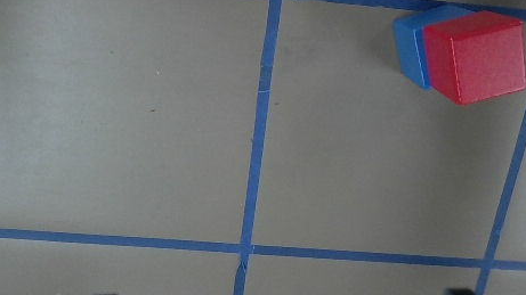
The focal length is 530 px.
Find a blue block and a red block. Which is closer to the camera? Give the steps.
Blue block: pixel (410, 26), depth: about 40.5 cm
Red block: pixel (476, 50), depth: about 34.9 cm
Compare the depths: 34.9 < 40.5
Closer: red block
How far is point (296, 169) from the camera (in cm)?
47.4
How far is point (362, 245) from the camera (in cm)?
50.1
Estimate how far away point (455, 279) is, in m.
0.518
